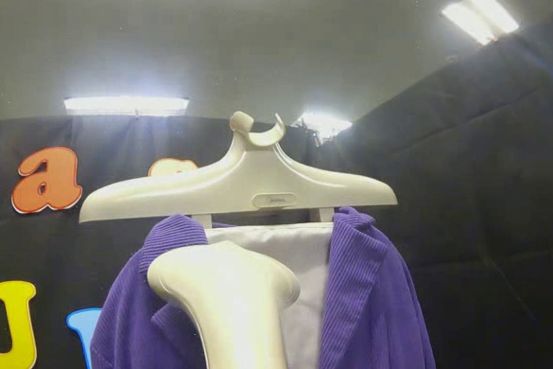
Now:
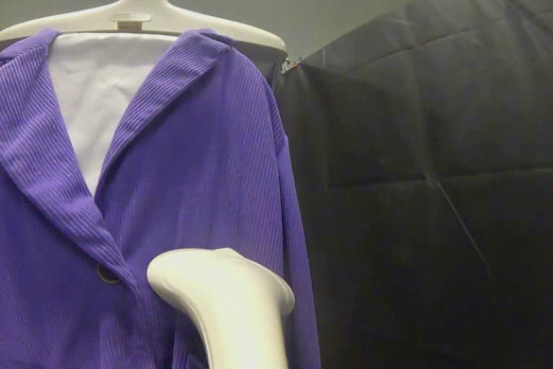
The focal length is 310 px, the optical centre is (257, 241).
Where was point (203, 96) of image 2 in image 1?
[374, 296]
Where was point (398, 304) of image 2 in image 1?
[467, 362]
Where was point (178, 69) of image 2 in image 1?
[356, 279]
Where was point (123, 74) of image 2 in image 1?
[299, 279]
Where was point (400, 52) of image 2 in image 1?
[440, 129]
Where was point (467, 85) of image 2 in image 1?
[509, 169]
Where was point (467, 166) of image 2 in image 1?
[515, 247]
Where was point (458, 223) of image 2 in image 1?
[511, 296]
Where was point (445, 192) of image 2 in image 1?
[499, 271]
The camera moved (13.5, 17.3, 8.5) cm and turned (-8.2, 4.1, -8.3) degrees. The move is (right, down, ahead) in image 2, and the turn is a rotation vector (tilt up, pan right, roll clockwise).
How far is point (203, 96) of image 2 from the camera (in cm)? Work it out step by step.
Same point in image 1: (374, 296)
Lens distortion: too large to triangulate
Estimated depth ≈ 22.7 cm
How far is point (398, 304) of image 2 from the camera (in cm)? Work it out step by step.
Same point in image 1: (467, 362)
Lens distortion: too large to triangulate
Estimated depth ≈ 57.0 cm
